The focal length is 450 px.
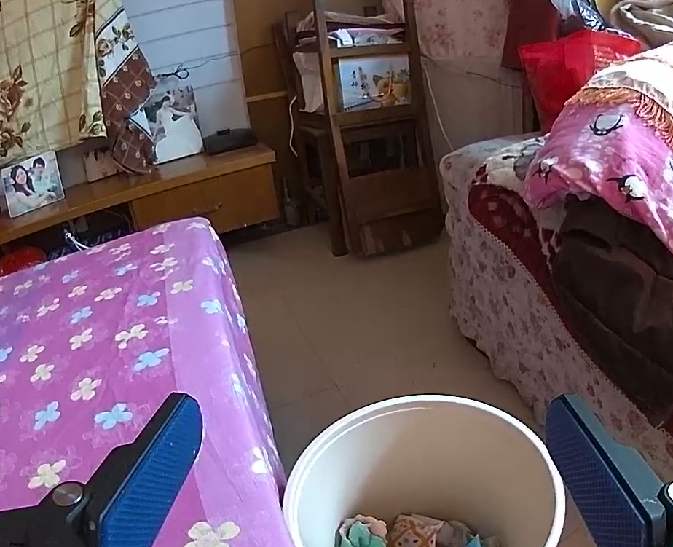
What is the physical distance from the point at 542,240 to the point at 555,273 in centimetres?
10.3

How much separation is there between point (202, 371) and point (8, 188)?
156.0 centimetres

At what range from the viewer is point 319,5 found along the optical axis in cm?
127.2

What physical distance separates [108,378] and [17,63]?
153.3cm

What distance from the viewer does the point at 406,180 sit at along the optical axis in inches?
60.60

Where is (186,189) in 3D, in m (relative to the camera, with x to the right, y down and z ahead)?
(-0.532, -0.295, 1.513)

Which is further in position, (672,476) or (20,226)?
(20,226)

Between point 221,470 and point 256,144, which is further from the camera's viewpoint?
point 256,144

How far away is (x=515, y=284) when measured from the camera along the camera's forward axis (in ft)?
2.573

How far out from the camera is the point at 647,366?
0.444 m

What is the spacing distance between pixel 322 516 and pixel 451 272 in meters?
0.744

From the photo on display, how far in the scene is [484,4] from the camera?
1.368 meters

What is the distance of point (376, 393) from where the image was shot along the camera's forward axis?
3.330 feet

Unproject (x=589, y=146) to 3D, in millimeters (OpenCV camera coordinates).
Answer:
(340, -173, 522)

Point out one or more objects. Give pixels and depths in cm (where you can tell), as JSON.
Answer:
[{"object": "wooden chair", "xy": [363, 138], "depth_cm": 151.4}, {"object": "white bin", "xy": [423, 524], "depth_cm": 52.5}, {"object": "sofa", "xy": [509, 269]}]

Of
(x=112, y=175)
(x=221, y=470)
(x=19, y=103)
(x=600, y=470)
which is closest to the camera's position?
(x=600, y=470)

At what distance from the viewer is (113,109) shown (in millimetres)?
1365

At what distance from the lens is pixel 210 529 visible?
27.9cm
